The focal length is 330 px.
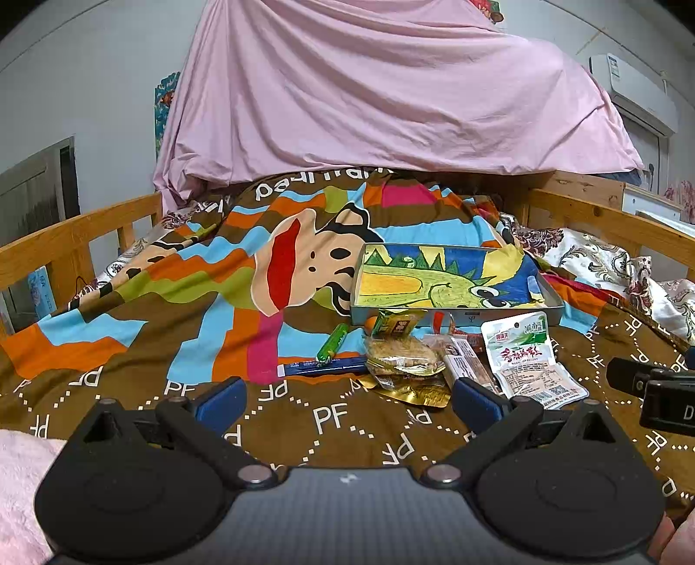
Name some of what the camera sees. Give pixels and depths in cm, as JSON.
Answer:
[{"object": "round cracker pack", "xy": [402, 357], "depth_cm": 33.8}, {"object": "pink sheet", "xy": [369, 87], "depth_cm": 77.3}, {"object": "blue stick", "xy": [322, 370], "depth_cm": 35.7}, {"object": "shallow metal tray", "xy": [452, 318], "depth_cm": 43.1}, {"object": "green stick", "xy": [332, 343], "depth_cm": 40.2}, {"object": "white-green pouch", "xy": [524, 359], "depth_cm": 35.6}]

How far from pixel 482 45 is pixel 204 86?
874mm

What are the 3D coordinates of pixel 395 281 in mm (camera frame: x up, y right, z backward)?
(37, 83, -596)

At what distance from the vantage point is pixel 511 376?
0.342 meters

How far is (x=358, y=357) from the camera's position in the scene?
39.3 centimetres

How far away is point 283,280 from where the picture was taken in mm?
553

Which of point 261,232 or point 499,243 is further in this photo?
point 499,243

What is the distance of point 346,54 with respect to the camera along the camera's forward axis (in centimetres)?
76.8

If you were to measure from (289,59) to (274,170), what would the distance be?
0.400 metres

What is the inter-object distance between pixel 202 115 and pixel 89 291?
70.2cm

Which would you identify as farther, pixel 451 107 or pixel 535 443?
pixel 451 107

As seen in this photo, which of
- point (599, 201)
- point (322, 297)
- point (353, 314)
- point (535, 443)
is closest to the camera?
point (535, 443)

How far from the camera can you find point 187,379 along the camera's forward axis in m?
0.290

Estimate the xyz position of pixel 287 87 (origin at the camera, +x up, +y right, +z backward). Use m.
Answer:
(0.674, -0.197, -0.837)

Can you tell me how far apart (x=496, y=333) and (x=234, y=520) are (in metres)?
0.387

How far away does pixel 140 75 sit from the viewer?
2.803 ft

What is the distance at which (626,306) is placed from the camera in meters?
0.362

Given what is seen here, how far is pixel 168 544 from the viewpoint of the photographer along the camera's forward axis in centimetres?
3.5
